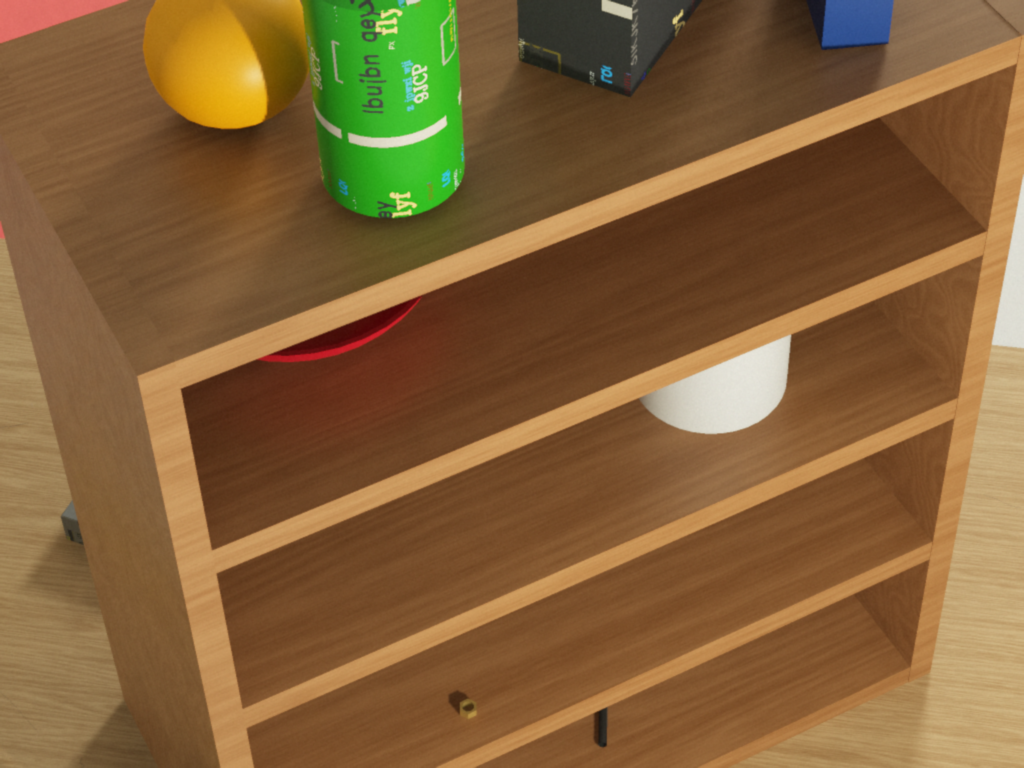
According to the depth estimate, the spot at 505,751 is 138 cm from the camera.
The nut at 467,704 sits 138 cm from the camera.
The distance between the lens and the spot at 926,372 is 137 cm.
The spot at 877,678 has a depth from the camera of 155 cm.
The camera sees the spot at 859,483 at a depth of 148 cm.
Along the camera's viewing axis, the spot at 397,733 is 137 cm out.
